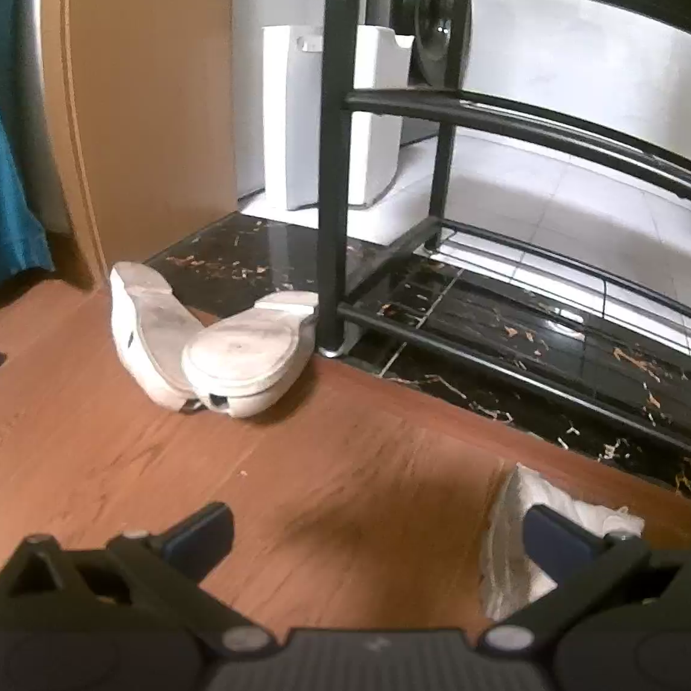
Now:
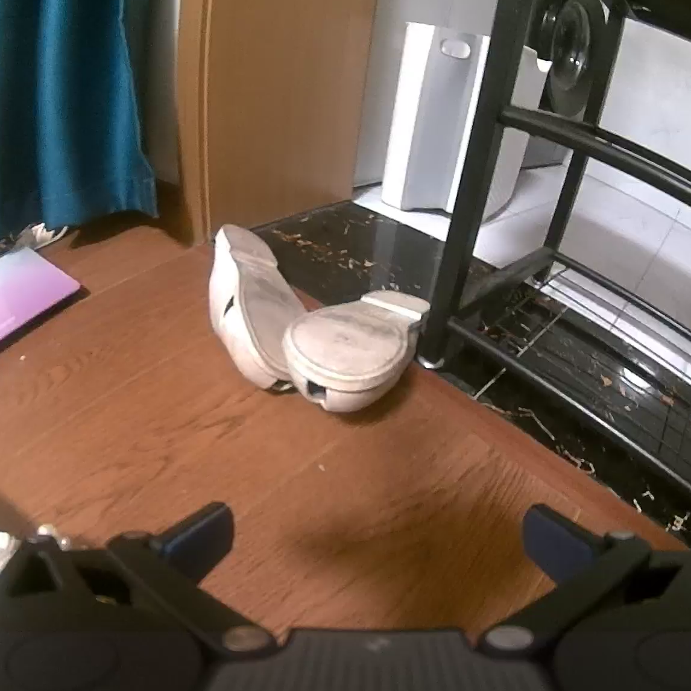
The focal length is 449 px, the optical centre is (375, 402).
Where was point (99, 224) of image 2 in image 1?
[4, 288]
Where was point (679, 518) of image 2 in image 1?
[610, 447]
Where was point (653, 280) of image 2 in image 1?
[550, 225]
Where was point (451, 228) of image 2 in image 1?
[321, 219]
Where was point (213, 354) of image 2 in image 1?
[127, 389]
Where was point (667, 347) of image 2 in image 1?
[571, 286]
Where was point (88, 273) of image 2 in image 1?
[3, 338]
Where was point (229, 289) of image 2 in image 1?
[128, 325]
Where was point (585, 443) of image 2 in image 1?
[497, 395]
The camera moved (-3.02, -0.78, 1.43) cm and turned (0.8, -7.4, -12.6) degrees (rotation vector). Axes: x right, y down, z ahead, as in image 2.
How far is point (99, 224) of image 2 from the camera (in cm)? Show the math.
In image 1: (4, 288)
Lens distortion: too large to triangulate
Depth ≈ 62.2 cm
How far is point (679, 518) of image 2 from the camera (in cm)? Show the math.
In image 1: (610, 447)
Lens distortion: too large to triangulate
Depth ≈ 34.7 cm
